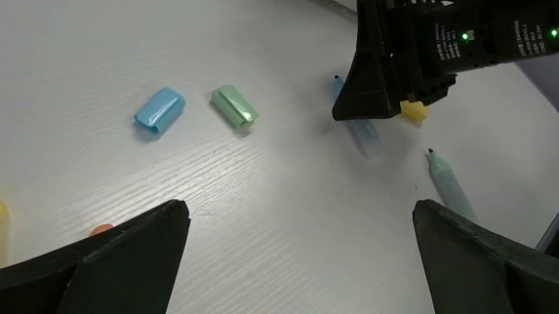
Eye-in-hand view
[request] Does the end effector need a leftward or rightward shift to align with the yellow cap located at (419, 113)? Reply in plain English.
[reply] Measured against the claw, the yellow cap located at (419, 113) lies right.
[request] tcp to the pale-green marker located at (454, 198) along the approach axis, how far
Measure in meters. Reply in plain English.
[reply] The forward offset of the pale-green marker located at (454, 198) from the gripper's fingertips along the gripper's axis is 0.146 m.
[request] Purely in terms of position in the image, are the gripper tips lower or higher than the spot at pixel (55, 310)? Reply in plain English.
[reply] The gripper tips are higher in the image.
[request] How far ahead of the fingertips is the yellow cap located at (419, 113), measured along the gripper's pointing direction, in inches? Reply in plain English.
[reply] The yellow cap located at (419, 113) lies ahead of the gripper tips, along the gripper axis, by 9.5 in.
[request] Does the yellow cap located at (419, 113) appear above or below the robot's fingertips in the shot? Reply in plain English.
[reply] The yellow cap located at (419, 113) appears above the robot's fingertips in the shot.
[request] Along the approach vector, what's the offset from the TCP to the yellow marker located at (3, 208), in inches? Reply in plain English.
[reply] Projected onto the approach axis, the distance from the fingertips to the yellow marker located at (3, 208) comes to 1.8 in.
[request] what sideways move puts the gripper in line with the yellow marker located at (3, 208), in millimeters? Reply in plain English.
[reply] The side offset from the fingertips to the yellow marker located at (3, 208) works out to 188 mm to the left.
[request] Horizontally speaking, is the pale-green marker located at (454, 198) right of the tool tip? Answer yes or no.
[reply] Yes
